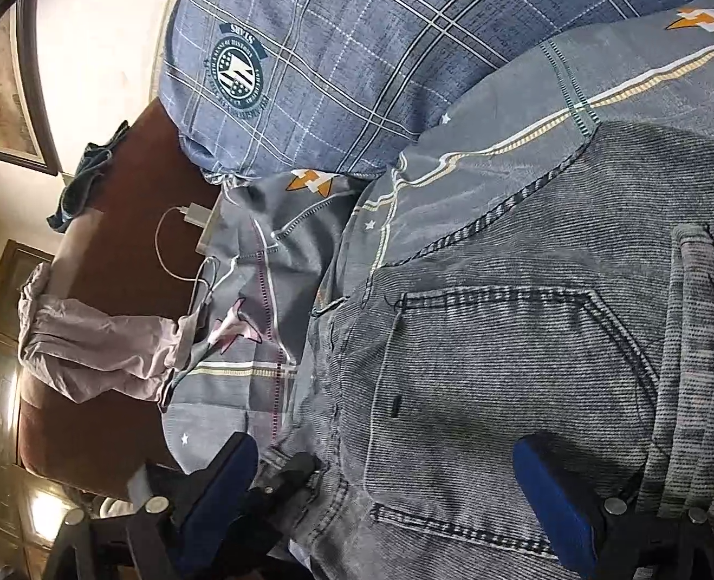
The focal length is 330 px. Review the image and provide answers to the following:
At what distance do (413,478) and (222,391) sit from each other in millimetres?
316

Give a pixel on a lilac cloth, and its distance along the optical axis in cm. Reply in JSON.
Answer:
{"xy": [94, 349], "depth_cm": 46.2}

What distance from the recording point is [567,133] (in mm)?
155

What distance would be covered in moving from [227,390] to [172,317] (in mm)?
287

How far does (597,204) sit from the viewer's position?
10.6cm

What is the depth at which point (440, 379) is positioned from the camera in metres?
0.13

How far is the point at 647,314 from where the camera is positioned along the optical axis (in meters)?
0.08

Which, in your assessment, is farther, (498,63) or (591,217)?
(498,63)

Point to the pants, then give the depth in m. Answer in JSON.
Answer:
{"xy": [511, 371], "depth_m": 0.110}

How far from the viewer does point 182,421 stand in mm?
388

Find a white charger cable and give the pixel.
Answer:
[157, 240]

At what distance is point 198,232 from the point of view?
63.6cm

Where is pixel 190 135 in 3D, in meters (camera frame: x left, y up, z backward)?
(0.311, 0.297, -0.521)

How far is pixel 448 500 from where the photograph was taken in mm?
115

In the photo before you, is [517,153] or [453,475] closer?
[453,475]

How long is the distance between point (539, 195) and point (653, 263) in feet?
0.23

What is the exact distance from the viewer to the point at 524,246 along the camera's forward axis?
0.13m

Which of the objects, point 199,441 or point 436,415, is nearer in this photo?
point 436,415

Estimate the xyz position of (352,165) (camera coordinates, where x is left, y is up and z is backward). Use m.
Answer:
(0.008, 0.182, -0.462)

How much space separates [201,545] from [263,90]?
19.73 inches
